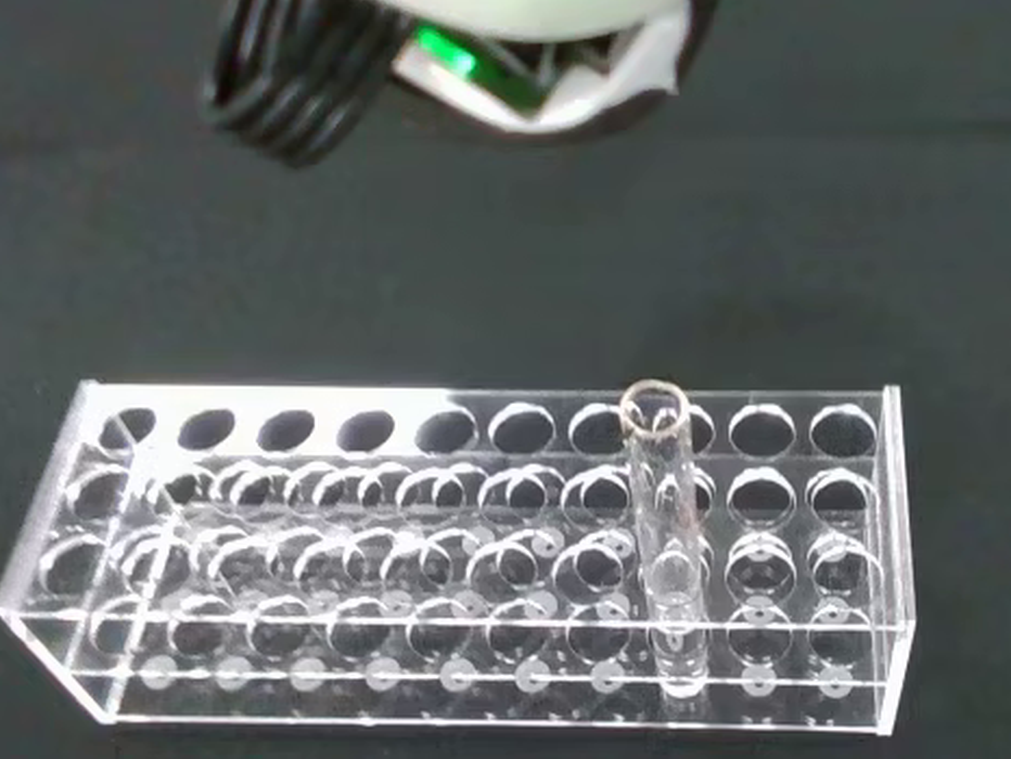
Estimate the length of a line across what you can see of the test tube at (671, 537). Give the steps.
Real size ≈ 1.6 cm
Endpoints: (639, 541), (701, 535)
Apparent size = √((701 - 639)² + (541 - 535)²) = 62 px
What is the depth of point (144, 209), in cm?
55.6
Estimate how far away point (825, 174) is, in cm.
55.5
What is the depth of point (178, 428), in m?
0.415
